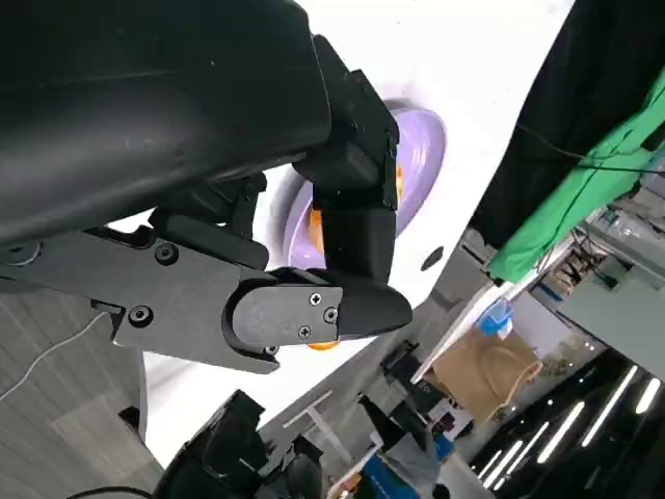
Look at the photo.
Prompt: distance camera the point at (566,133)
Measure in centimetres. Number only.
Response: 66.4

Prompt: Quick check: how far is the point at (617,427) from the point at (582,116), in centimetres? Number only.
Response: 479.6

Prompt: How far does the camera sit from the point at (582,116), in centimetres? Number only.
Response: 63.6

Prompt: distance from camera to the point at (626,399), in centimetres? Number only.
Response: 425.0

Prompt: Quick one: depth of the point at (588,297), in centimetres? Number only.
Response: 120.2

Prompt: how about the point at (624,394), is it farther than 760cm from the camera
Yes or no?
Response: No

